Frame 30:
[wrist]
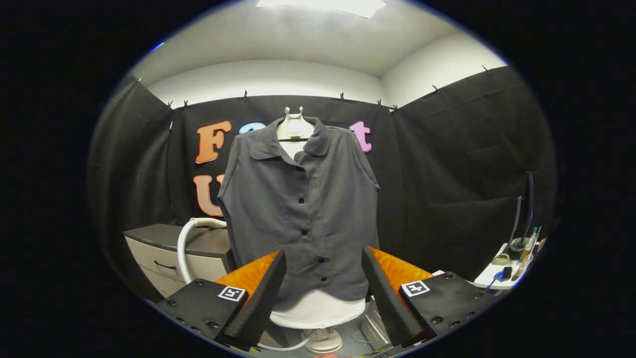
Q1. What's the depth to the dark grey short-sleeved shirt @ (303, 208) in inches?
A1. 16.6

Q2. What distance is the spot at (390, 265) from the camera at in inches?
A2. 4.0

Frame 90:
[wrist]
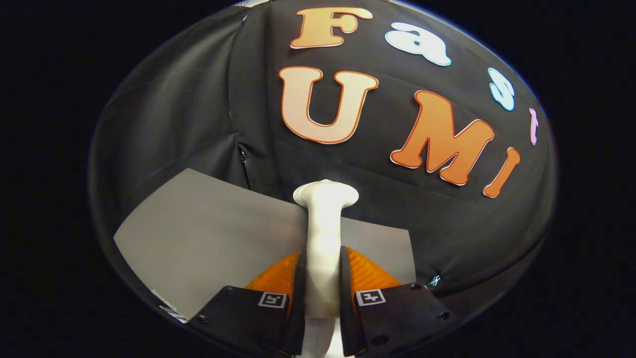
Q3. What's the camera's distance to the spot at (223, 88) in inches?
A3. 17.9

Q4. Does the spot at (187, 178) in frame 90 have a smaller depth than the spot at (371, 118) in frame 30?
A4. yes

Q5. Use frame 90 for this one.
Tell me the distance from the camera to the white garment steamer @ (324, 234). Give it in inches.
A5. 5.6

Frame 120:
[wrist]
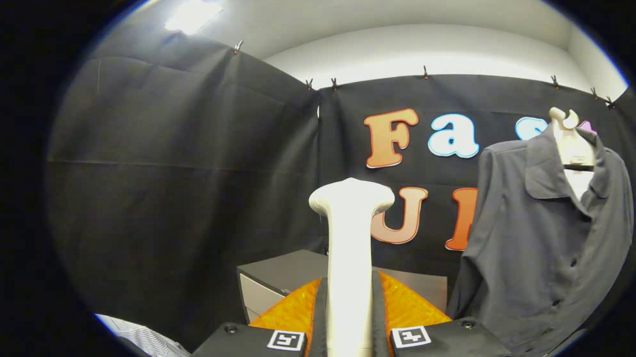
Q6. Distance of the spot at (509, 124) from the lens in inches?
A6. 25.3

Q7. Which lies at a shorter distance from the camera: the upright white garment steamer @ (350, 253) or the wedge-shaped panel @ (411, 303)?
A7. wedge-shaped panel

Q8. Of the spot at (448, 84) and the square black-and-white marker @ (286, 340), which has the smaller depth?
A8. square black-and-white marker @ (286, 340)

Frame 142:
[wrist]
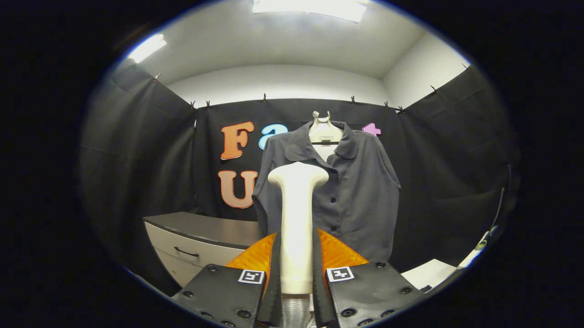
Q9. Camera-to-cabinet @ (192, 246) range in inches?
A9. 13.7

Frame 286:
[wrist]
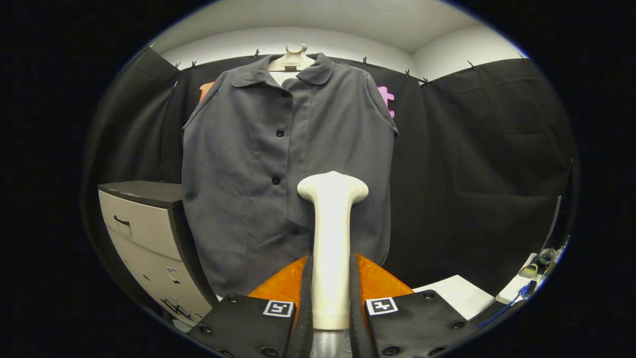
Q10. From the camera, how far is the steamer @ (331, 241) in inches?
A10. 5.3

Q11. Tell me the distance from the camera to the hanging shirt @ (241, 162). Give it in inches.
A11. 12.0

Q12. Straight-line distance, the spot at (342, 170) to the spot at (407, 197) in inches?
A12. 35.3

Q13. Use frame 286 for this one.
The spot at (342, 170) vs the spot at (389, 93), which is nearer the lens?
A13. spot at (342, 170)

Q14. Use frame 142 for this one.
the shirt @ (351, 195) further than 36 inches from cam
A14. no

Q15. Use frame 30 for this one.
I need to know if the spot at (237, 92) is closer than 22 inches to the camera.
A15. no

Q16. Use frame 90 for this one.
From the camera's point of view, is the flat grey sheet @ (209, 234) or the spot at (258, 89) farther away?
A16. spot at (258, 89)

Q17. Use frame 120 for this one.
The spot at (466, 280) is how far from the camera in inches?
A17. 9.1

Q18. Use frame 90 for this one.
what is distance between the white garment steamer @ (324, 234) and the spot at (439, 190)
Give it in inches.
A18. 22.6

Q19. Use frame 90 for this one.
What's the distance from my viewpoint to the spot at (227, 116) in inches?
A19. 21.7

